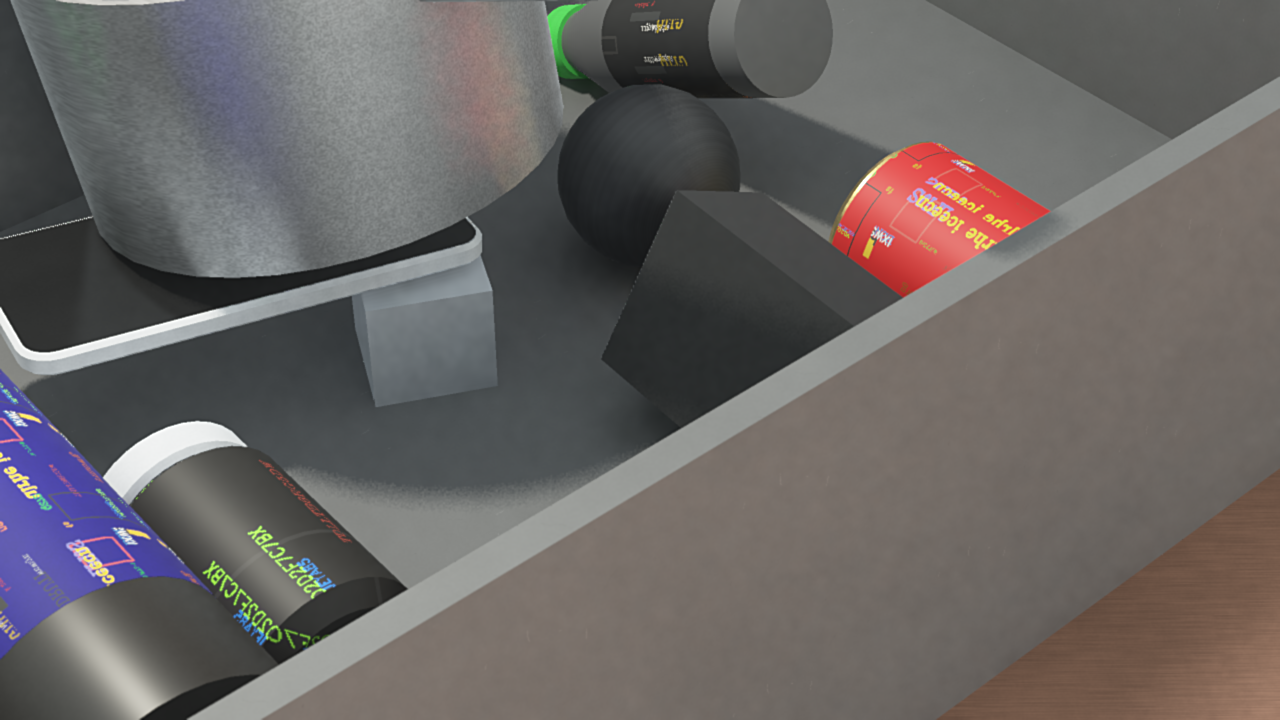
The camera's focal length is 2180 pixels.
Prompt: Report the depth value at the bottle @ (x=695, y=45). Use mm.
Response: roughly 792 millimetres

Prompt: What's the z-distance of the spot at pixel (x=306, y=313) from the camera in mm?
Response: roughly 788 millimetres

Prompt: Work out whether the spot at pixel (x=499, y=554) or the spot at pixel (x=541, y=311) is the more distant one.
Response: the spot at pixel (x=541, y=311)

